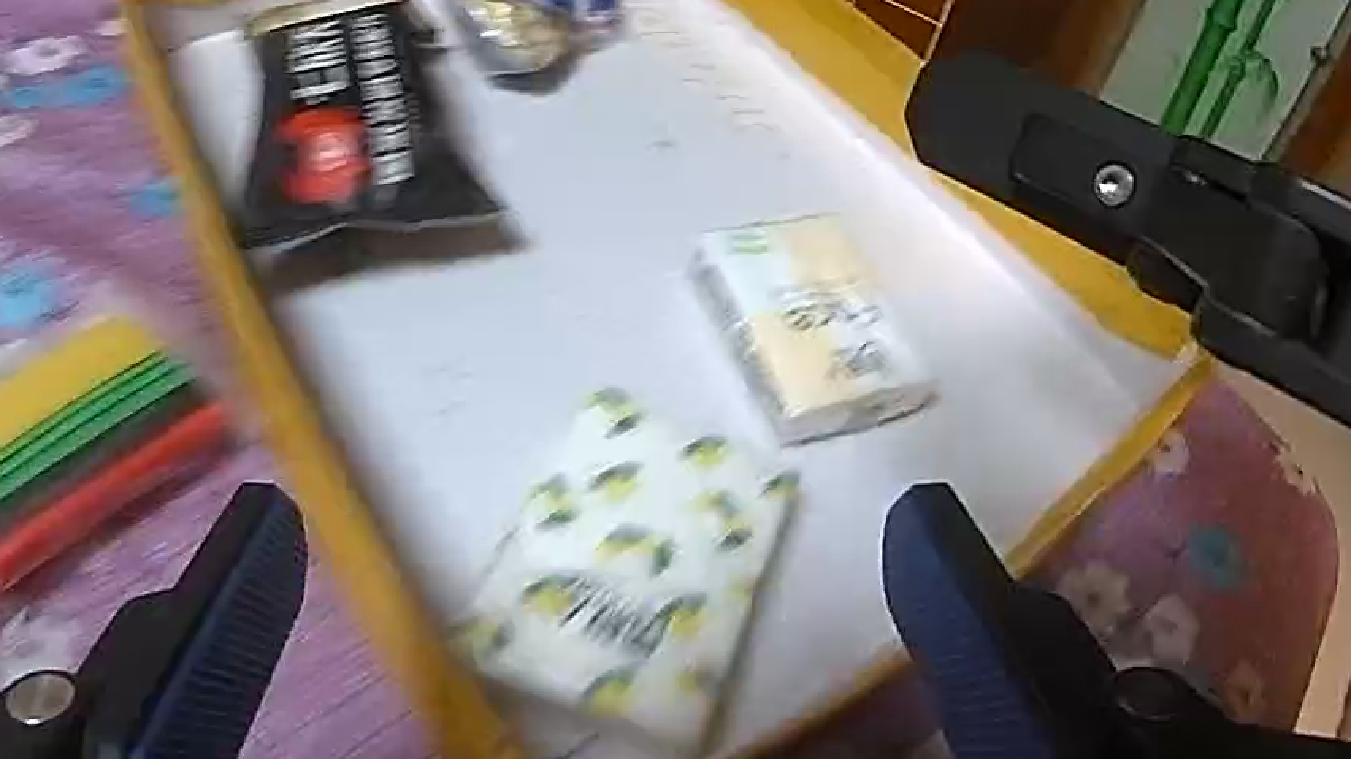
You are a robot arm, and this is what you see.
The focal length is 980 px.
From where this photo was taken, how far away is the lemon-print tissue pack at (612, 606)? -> Approximately 182 millimetres
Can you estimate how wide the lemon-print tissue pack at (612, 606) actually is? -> Approximately 52 millimetres
